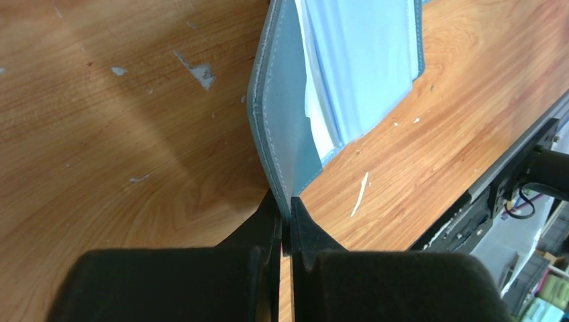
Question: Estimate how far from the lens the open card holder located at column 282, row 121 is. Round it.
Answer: 0.11 meters

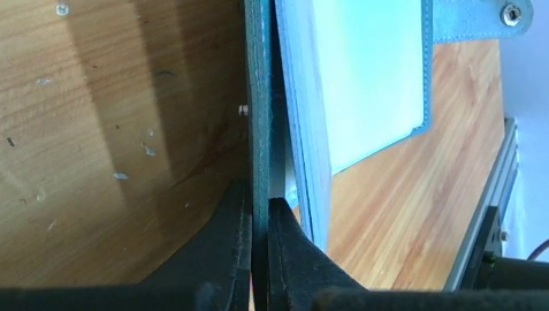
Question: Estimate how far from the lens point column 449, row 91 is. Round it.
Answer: 0.38 meters

